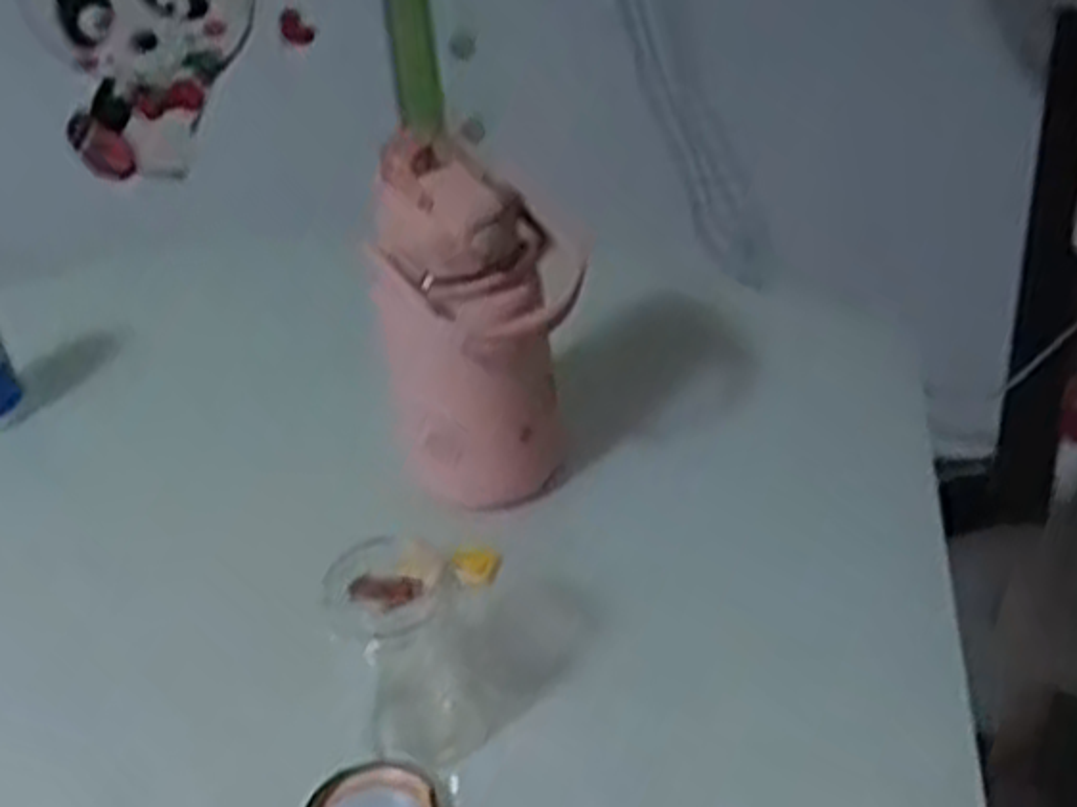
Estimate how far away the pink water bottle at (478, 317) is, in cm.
87.1
